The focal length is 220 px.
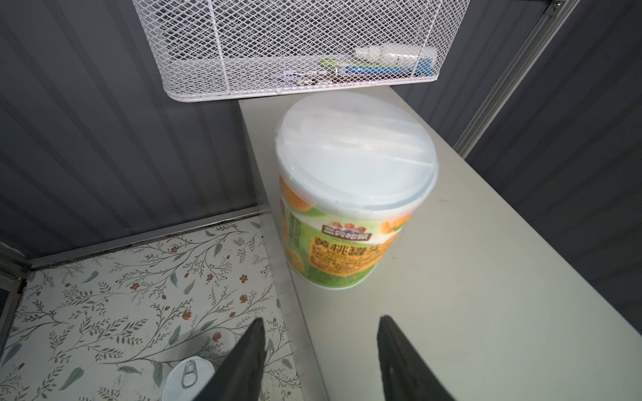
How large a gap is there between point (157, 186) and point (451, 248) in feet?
1.777

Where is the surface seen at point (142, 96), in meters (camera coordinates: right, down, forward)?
(-0.277, -0.151, 0.348)

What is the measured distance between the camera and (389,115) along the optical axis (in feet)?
0.372

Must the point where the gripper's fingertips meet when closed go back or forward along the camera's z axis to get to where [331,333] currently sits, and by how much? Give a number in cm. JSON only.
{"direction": "forward", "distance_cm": 4.0}

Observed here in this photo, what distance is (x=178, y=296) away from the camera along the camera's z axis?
0.457 meters

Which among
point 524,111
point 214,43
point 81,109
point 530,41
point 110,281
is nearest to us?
point 214,43

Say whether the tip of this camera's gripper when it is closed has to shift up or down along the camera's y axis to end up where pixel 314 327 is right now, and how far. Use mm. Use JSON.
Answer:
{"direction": "down", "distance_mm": 20}

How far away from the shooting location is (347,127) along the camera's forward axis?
104 mm

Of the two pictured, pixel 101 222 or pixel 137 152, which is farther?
pixel 101 222

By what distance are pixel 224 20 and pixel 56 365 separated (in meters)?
0.571

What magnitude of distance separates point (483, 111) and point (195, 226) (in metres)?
0.870

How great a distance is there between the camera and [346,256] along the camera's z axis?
0.369 ft

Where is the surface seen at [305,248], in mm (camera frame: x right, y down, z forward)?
(-8, 23, 118)

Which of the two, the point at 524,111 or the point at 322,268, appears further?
the point at 524,111

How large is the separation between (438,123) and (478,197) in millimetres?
532

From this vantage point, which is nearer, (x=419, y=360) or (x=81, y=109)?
(x=419, y=360)

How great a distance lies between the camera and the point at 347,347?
5.15 inches

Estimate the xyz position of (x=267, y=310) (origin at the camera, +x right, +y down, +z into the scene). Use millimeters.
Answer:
(-110, 209, 459)

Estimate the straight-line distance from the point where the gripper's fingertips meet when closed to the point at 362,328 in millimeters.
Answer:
55

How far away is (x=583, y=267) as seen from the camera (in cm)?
55.8

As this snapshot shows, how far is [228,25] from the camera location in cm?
22.6

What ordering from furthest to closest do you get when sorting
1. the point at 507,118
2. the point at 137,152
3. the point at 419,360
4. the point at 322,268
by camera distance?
the point at 507,118
the point at 137,152
the point at 322,268
the point at 419,360

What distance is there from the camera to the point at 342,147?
96 mm

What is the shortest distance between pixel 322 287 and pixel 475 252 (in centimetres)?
12.5

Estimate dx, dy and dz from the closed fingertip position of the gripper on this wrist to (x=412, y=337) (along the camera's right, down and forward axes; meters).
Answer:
(0.057, 0.027, 0.043)

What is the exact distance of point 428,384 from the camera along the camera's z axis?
6.1cm

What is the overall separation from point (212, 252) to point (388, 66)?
496 millimetres
